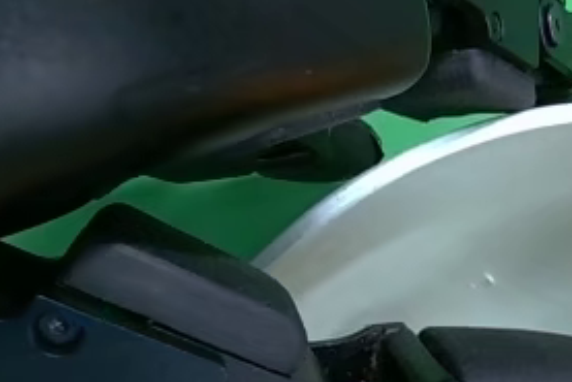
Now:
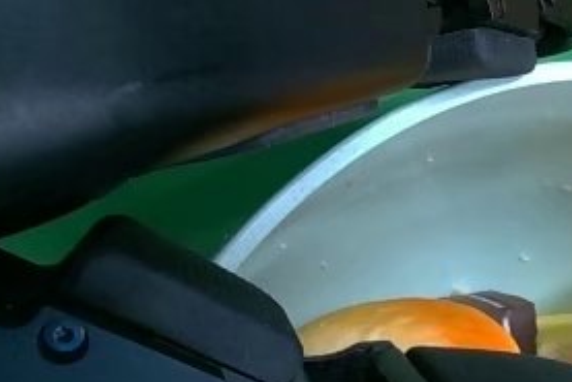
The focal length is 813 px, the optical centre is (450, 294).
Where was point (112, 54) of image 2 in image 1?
on the gripper
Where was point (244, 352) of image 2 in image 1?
on the gripper
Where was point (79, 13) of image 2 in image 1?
on the gripper
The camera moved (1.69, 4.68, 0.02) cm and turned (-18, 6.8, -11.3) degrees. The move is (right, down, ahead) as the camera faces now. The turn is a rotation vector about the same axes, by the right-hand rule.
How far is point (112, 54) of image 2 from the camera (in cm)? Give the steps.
Same point in image 1: it moves with the camera, so can't triangulate
Depth: about 6.8 cm
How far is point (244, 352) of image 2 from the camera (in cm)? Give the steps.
Same point in image 1: it moves with the camera, so can't triangulate
Depth: about 10.8 cm
